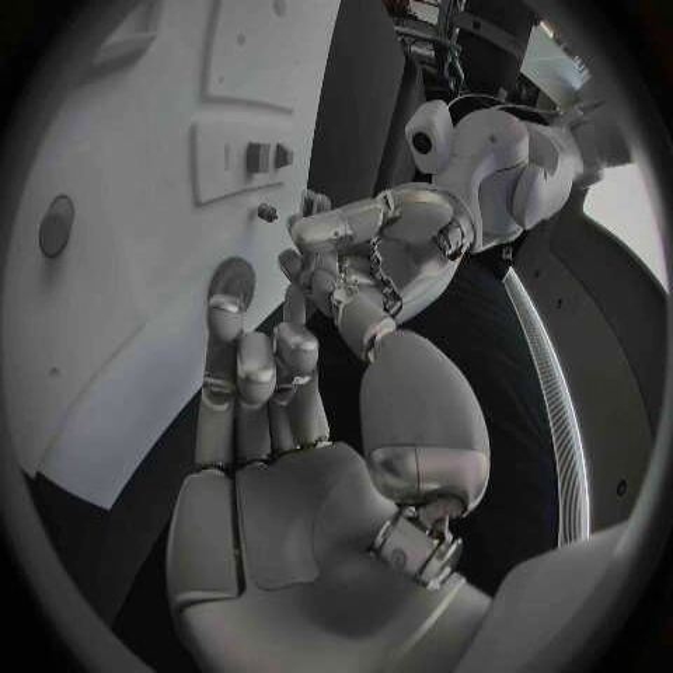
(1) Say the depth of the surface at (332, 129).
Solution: 22.7 centimetres
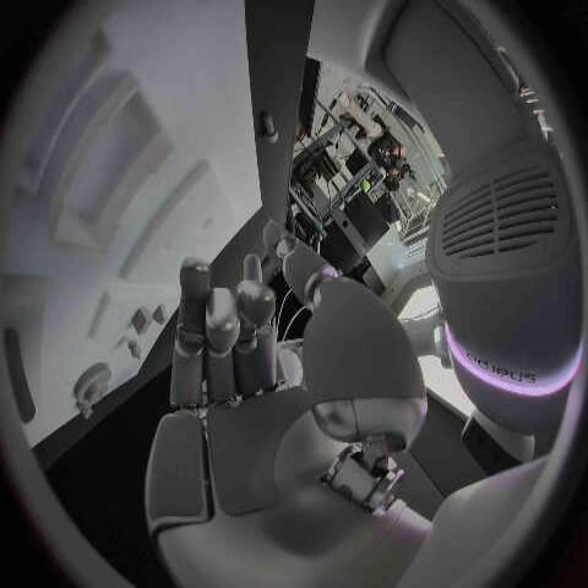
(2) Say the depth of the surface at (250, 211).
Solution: 25.7 centimetres
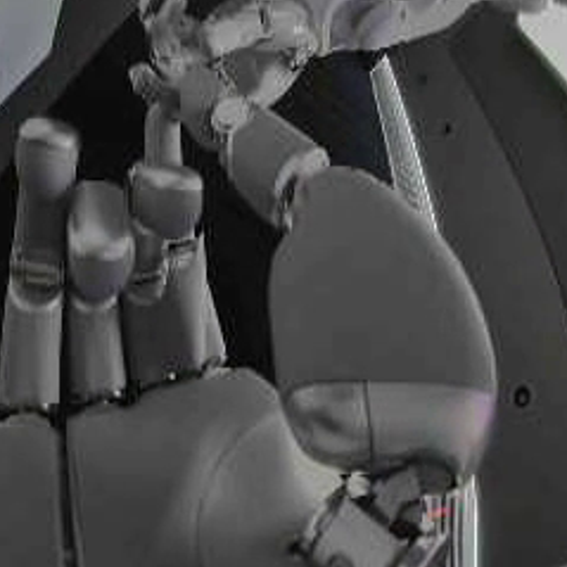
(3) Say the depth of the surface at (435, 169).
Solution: 222.6 centimetres
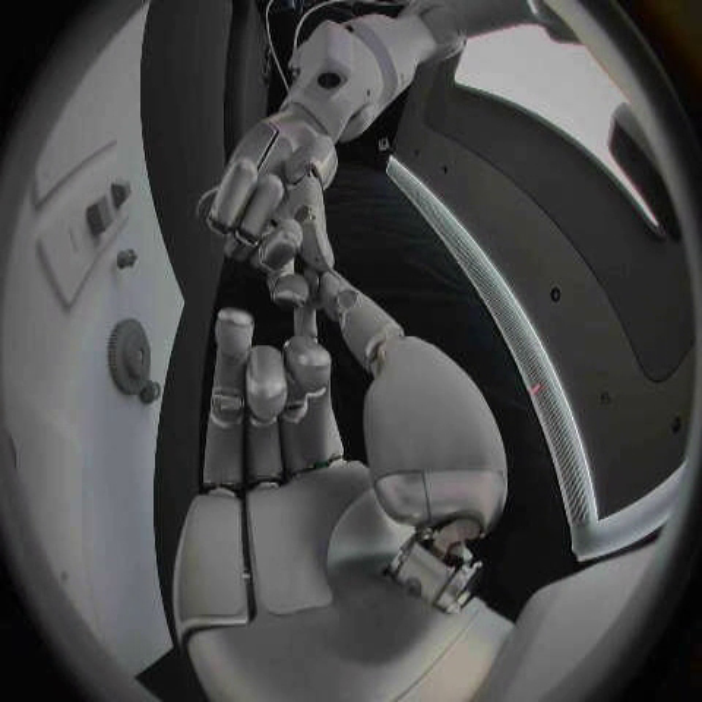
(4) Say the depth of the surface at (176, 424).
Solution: 22.1 centimetres
